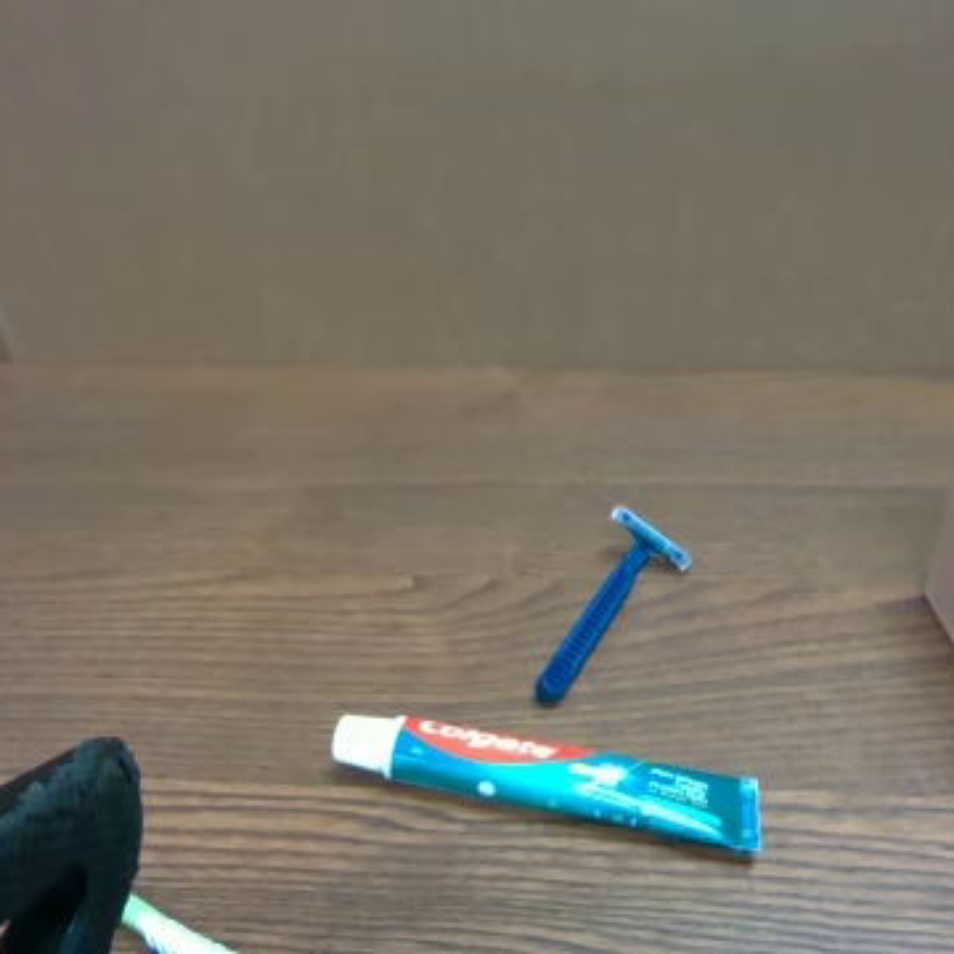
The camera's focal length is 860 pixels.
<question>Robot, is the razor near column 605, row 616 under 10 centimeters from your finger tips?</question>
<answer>No</answer>
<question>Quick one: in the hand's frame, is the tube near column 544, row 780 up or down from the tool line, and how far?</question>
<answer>13.9 centimeters down</answer>
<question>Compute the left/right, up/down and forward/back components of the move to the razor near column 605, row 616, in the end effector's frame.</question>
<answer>1.6 centimeters to the right, then 13.9 centimeters down, then 23.0 centimeters forward</answer>
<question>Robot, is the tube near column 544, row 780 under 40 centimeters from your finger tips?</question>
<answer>Yes</answer>
